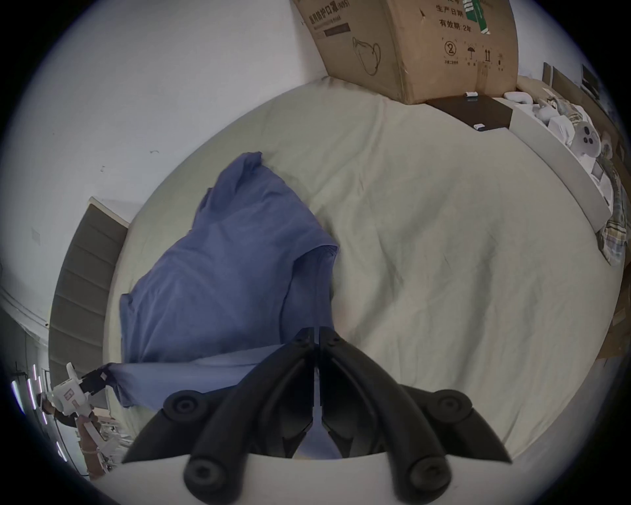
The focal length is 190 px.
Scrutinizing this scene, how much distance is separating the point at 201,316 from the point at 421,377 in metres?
0.268

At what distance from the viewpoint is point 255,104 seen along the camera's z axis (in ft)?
2.138

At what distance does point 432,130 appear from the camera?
23.4 cm

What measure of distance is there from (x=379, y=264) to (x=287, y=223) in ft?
0.414

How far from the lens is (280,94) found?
2.112 ft

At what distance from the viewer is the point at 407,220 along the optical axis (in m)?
0.186

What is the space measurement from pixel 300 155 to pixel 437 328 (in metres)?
0.329

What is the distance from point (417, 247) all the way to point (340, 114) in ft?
1.166

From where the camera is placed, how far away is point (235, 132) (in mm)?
555

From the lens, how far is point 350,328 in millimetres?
161

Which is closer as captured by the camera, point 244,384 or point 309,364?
point 244,384

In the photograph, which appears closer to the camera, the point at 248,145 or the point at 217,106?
the point at 248,145

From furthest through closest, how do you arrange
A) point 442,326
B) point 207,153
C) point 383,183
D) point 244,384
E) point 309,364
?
1. point 207,153
2. point 383,183
3. point 442,326
4. point 309,364
5. point 244,384

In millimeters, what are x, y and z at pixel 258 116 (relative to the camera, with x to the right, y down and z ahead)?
(-211, -502, 550)

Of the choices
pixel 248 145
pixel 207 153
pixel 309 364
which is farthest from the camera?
pixel 207 153

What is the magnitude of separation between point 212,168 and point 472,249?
604 mm

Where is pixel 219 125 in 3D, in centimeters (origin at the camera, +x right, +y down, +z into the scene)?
(-45.6, -60.5, 67.6)

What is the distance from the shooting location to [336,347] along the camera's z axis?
0.268 ft

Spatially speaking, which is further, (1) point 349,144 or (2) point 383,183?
(1) point 349,144

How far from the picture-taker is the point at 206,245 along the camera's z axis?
27.5 centimetres

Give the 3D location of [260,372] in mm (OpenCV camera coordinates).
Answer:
(-22, 47, 62)

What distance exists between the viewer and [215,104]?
58.8 centimetres
